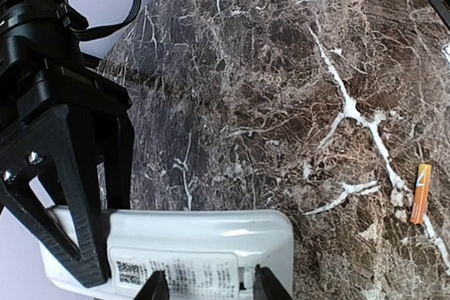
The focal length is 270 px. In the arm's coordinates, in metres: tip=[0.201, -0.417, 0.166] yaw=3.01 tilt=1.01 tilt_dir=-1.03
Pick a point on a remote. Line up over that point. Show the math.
Remote: at (196, 250)
Spot straight below the gripper: (220, 278)
Gap right in the picture ≈ -0.007 m
Gap up in the picture ≈ 0.011 m
Picture right, in the arm's axes = (cos(yaw), sin(yaw)) = (cos(3.01), sin(3.01)) = (-0.991, 0.131)
Picture up, in the arm's axes = (-sin(yaw), cos(yaw)) = (-0.131, -0.991)
Move = gap right × picture right + gap up × picture up = -0.007 × (-0.991, 0.131) + 0.011 × (-0.131, -0.991) = (0.005, -0.012) m
Goal = tip + move = (0.201, -0.417) + (0.005, -0.012) = (0.206, -0.429) m
Length of the move = √(0.005² + (-0.012)²) = 0.013 m
Lined up before moving (within 0.02 m)? 0.013 < 0.02, so yes
